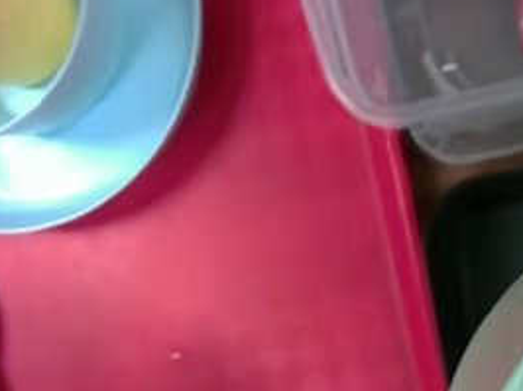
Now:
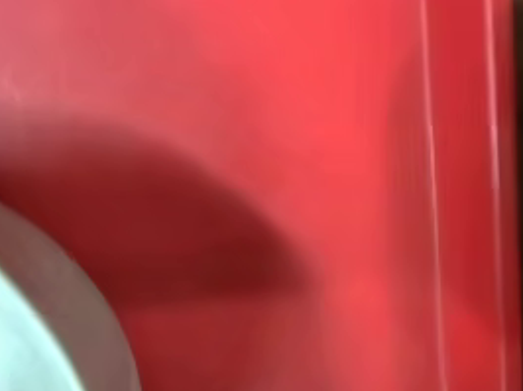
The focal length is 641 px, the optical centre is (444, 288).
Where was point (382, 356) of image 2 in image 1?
[385, 370]
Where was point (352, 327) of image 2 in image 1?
[369, 356]
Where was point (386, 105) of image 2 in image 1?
[370, 245]
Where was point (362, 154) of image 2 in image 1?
[362, 270]
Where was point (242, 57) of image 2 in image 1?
[303, 234]
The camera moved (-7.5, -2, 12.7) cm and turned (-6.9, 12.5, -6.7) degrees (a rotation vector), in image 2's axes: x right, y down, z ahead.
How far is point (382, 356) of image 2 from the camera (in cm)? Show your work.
In image 1: (385, 370)
Lens distortion: small
Without the rotation = (385, 370) rotated by (6.9, -12.5, 6.7) degrees = (235, 278)
Shift in x = 235 - 382 = -147 px
Pixels from centre = 235 - 444 = -209 px
Depth = (focal length · move right - pixels from centre · move ahead) / shift = (641 · (-7.5) - (-209) · 12.7) / (-147) = (-4807.5 - (-2654.3)) / (-147) = -2153.2 / (-147) = 14.6 cm
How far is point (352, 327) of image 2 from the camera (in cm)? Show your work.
In image 1: (369, 356)
Lens distortion: small
Without the rotation = (369, 356) rotated by (6.9, -12.5, 6.7) degrees = (219, 262)
Shift in x = 219 - 352 = -133 px
Pixels from centre = 219 - 444 = -225 px
Depth = (focal length · move right - pixels from centre · move ahead) / shift = (641 · (-7.5) - (-225) · 12.7) / (-133) = (-4807.5 - (-2857.5)) / (-133) = -1950 / (-133) = 14.7 cm
